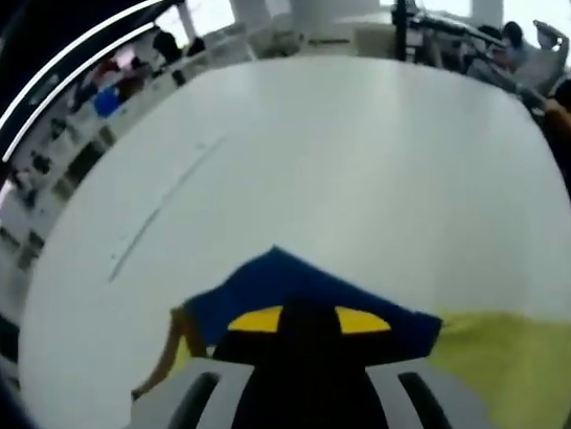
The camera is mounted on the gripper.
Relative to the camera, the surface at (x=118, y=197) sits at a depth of 36.0 cm.
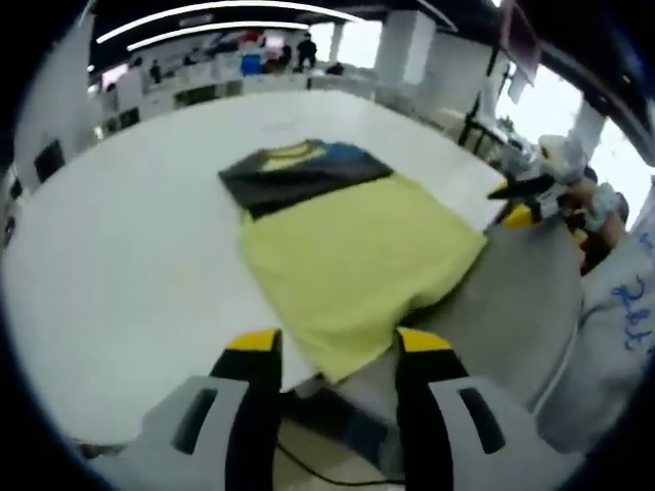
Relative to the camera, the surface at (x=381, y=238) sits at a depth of 30.4 cm.
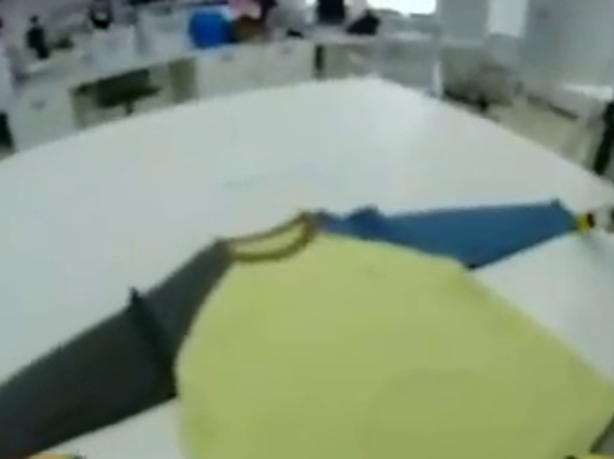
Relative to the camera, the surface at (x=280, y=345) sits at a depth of 36.5 cm.
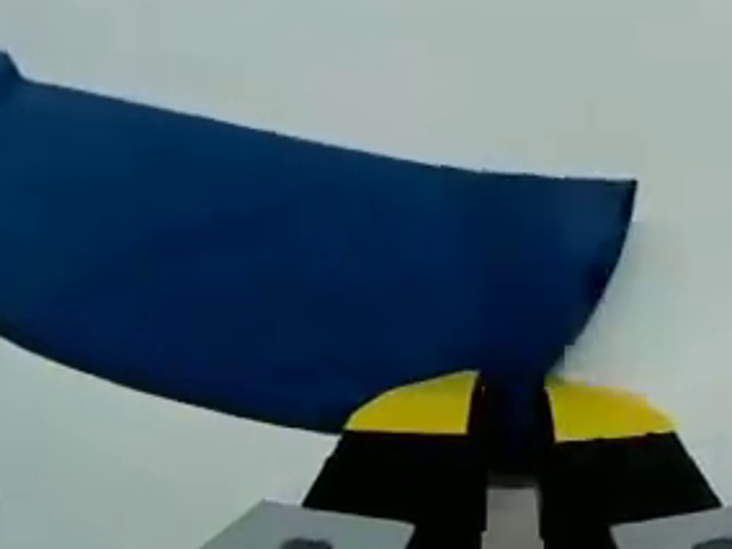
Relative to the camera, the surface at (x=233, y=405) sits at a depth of 13.7 cm.
